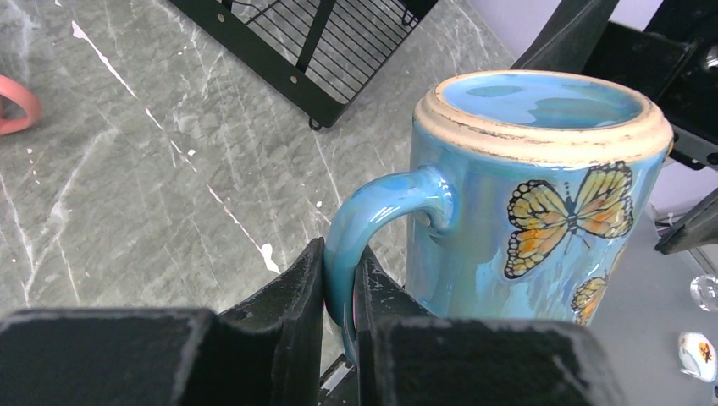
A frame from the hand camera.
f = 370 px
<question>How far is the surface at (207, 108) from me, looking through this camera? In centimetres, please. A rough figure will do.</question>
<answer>Looks like 39 centimetres.</answer>
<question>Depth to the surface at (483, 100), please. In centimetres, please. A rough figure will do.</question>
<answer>About 13 centimetres.</answer>
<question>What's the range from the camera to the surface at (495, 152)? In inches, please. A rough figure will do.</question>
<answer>Around 4 inches.</answer>
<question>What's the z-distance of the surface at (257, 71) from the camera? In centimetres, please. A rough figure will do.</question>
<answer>I'd say 41 centimetres.</answer>
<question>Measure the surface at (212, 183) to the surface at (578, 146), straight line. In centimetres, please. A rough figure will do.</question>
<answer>About 34 centimetres.</answer>
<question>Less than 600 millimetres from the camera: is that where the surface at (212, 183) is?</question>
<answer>yes</answer>
